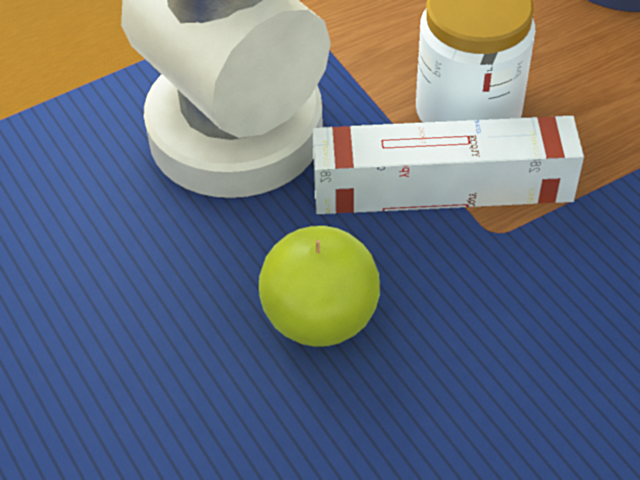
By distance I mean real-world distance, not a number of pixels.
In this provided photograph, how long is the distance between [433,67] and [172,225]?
0.213m

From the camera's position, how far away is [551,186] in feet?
2.630

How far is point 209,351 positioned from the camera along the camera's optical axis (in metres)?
0.745

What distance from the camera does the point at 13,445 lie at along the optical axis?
705 millimetres

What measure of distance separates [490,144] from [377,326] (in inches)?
5.84

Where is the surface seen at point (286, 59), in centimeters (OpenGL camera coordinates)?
(-2.2, 11.9, -76.0)

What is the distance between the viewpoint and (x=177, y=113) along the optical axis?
2.727ft

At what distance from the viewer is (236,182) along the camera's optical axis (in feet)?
2.655

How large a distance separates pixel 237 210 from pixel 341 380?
15.9 centimetres

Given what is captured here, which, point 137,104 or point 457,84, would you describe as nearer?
point 457,84

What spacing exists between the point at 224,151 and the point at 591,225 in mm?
260

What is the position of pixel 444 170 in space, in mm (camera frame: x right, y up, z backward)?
(84, 47, -784)

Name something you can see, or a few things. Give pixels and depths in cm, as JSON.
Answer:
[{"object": "jar", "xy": [474, 59], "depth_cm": 78.5}]

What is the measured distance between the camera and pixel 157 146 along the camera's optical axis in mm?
818

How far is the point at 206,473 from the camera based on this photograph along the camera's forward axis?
0.691 m

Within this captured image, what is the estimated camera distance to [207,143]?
0.812 metres

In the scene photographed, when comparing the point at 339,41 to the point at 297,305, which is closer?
the point at 297,305

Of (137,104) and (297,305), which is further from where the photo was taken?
(137,104)
